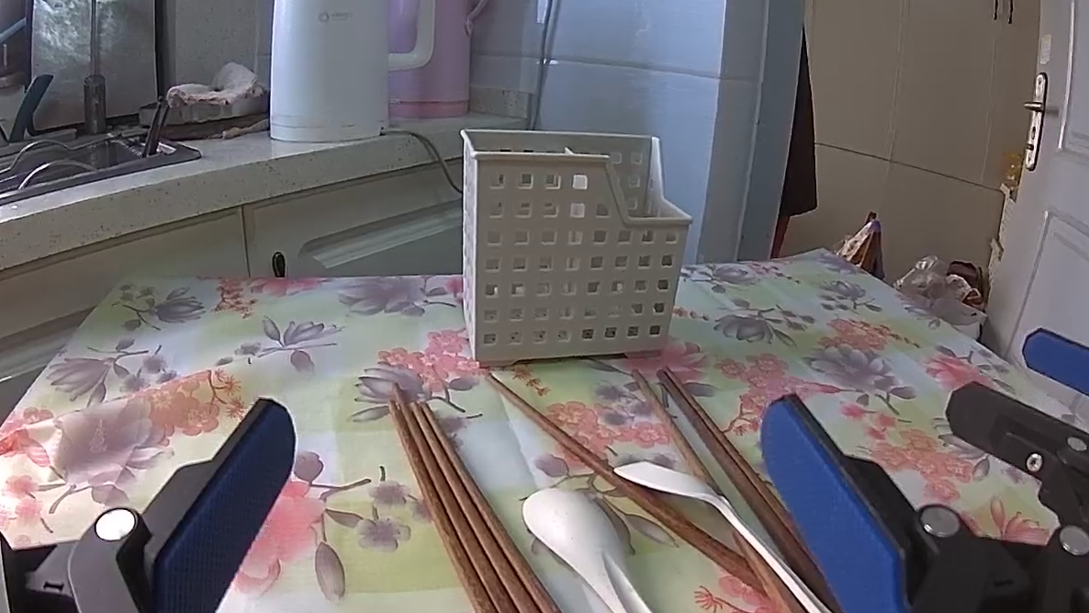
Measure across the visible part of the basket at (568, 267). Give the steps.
Physical size ≈ 16.2 cm
Edge pixels: (577, 133), (577, 357)
Size in pixels = 357 − 133 = 224 px
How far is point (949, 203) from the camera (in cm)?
186.4
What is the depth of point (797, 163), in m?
0.894
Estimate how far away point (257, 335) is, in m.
0.391
